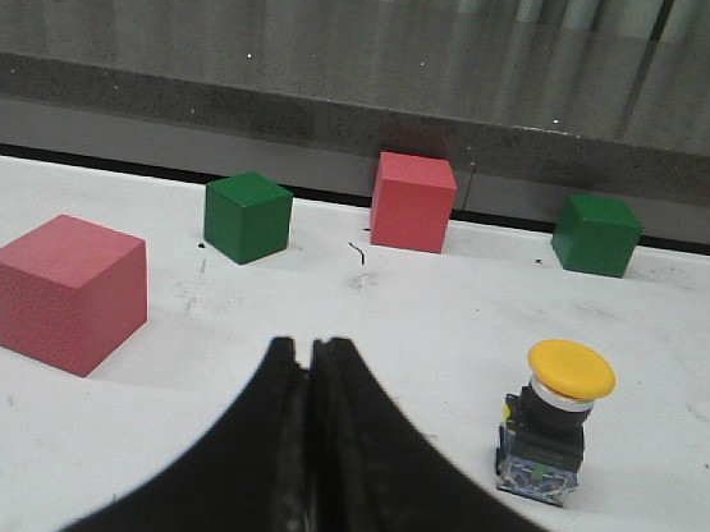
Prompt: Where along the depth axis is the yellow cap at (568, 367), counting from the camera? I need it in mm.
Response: 285 mm.

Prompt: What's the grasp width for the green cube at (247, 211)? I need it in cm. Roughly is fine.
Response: 6 cm.

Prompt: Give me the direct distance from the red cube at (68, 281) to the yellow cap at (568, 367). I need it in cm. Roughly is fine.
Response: 24 cm.

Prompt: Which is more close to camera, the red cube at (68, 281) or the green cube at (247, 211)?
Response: The red cube.

